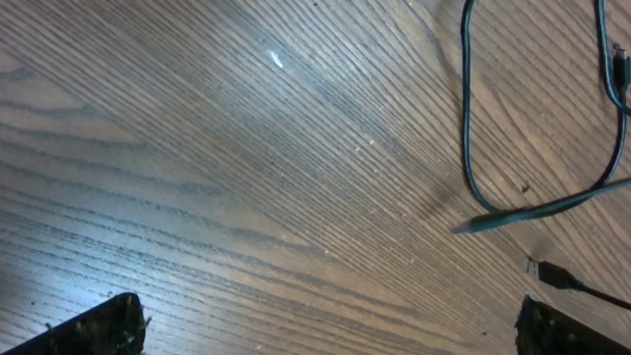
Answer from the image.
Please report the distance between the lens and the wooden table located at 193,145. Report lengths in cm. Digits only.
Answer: 22.6
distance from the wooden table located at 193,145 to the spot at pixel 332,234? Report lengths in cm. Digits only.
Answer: 10.5
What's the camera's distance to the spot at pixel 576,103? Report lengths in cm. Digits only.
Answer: 28.6
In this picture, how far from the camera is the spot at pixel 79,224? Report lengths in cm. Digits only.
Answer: 22.1
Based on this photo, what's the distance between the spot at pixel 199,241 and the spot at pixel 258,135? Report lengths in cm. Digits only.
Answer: 7.5
